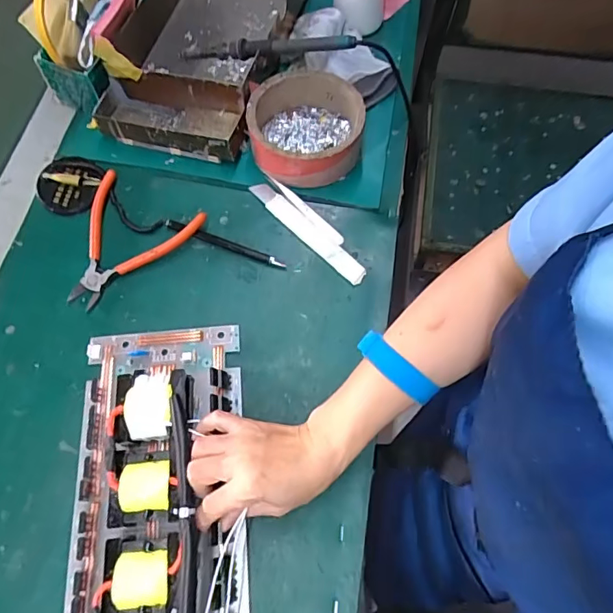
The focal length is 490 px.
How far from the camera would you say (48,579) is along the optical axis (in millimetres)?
406

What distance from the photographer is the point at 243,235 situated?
1.655 feet

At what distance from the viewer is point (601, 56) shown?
1.28 meters

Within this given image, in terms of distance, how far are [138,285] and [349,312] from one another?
210 mm

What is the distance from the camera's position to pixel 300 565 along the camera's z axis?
1.325ft

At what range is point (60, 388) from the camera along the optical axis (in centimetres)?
45.5

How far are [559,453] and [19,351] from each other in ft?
1.48

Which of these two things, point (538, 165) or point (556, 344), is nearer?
point (556, 344)

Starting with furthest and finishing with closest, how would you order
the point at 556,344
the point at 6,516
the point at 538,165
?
the point at 538,165
the point at 6,516
the point at 556,344

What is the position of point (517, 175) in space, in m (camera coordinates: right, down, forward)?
(0.505, -0.316, 1.166)

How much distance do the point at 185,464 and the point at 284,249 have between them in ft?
0.75

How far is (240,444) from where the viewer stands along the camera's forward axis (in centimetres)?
37.5

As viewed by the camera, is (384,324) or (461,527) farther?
(384,324)

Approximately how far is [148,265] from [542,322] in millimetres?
378

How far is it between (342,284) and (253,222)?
0.12 metres

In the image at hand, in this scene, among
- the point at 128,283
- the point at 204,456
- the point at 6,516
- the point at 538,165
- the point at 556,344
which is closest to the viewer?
the point at 556,344

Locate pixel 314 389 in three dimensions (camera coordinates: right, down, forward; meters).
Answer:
(0.007, 0.074, 0.454)

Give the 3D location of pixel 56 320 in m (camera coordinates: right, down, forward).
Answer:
(-0.242, 0.012, 0.475)

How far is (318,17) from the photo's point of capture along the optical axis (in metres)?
0.55

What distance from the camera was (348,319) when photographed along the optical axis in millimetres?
480

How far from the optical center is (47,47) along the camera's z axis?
486 millimetres

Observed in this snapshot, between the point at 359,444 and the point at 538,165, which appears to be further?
the point at 538,165

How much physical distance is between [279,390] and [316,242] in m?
0.15
